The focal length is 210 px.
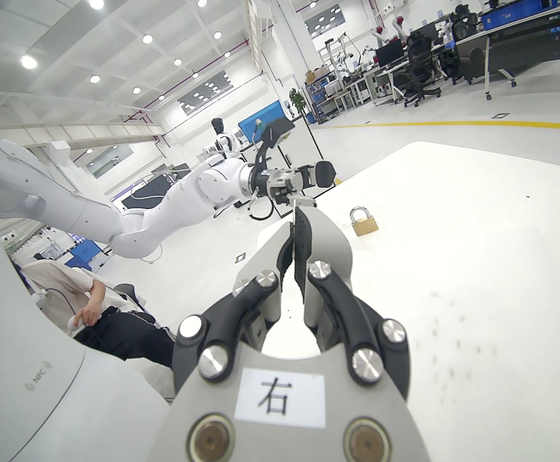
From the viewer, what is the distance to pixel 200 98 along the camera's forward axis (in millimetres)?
5558

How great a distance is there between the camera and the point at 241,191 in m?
0.436

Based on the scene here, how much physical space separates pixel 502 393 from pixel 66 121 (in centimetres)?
659.4

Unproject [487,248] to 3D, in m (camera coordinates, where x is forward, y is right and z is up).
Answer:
(0.269, 0.262, -0.033)

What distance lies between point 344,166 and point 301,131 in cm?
135.0

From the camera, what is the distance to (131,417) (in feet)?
0.943

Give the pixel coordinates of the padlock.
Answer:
(364, 220)

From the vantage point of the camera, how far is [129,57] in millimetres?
3630

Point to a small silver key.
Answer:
[295,212]

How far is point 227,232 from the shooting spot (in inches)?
124.71

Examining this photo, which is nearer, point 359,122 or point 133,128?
point 359,122

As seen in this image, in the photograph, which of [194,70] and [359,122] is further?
[194,70]

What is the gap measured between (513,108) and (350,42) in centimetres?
483.2

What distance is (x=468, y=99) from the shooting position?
2.643 metres

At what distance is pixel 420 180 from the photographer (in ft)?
1.531

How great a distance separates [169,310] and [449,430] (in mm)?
2593

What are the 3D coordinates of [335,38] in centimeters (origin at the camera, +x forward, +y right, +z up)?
(530.2, 124.5, 484.7)

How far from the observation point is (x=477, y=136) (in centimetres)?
187.8
